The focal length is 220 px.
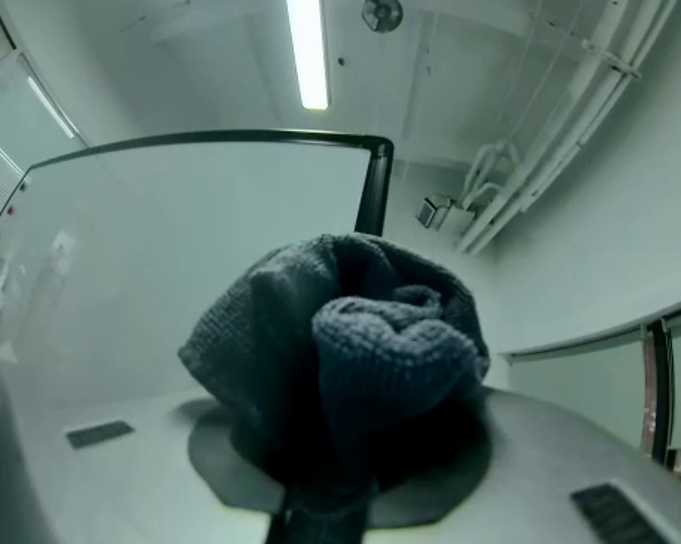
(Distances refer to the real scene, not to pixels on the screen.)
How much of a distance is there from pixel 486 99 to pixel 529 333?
203.8 centimetres

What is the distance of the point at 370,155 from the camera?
0.613 feet

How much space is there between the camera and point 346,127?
2157 millimetres

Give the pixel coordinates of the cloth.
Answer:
(347, 355)

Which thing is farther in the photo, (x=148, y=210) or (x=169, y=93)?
(x=169, y=93)

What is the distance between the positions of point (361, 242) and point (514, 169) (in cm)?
182.7

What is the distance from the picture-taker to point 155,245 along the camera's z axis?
0.163 meters

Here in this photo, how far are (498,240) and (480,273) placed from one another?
1.435 ft

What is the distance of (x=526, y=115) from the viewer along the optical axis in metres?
1.203

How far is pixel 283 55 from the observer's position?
149.9 cm

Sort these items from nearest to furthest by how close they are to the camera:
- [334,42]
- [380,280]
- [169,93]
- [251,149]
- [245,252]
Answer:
[380,280] < [245,252] < [251,149] < [334,42] < [169,93]

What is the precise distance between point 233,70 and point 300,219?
2.729 metres

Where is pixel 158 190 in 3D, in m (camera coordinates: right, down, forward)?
(-0.194, -0.083, 0.191)

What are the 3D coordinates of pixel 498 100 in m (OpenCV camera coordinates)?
(1.402, -1.475, 1.399)

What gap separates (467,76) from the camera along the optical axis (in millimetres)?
1322

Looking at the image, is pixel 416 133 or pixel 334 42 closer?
pixel 334 42

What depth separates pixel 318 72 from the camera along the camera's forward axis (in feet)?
3.270

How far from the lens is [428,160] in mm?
2254
